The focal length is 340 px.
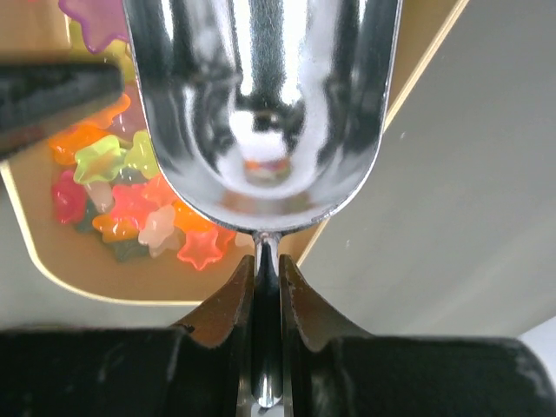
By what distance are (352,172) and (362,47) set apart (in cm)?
3.4

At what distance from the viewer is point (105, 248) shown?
174mm

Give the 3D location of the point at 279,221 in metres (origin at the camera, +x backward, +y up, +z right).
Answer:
(-0.107, -0.003, 0.000)

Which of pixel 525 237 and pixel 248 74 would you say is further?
pixel 525 237

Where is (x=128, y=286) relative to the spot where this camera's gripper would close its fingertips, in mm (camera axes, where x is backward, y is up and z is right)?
(-17, -16, -70)

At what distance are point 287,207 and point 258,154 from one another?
0.063ft

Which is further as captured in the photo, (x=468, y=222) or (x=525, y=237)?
(x=525, y=237)

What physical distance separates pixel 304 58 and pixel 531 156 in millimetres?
166

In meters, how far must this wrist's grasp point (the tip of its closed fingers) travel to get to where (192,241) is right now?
0.04

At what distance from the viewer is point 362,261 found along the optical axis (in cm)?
24.3

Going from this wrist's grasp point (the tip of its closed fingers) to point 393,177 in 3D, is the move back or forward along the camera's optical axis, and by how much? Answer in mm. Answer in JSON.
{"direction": "forward", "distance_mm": 31}

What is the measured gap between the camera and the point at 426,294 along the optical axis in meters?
0.31

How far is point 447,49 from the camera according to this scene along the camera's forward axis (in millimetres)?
129

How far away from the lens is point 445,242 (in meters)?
0.24

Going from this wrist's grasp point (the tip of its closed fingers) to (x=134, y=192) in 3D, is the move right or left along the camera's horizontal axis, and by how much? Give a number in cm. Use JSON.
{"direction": "left", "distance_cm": 6.0}

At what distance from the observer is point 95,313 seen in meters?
0.24

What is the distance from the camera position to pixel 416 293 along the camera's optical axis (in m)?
0.30

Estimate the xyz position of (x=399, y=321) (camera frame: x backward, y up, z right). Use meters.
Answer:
(-0.351, -0.114, 0.126)

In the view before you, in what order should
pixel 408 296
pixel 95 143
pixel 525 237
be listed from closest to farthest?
pixel 95 143 → pixel 525 237 → pixel 408 296

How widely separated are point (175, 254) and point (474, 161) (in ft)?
0.54

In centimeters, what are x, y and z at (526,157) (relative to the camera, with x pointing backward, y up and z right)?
(-18.5, 3.0, 13.7)

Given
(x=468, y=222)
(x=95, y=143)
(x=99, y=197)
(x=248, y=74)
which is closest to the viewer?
(x=248, y=74)

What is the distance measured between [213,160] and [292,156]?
2.3cm

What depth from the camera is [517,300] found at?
363 millimetres

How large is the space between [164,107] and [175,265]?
99mm

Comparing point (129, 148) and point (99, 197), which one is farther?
point (99, 197)

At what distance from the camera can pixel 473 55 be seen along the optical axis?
132mm
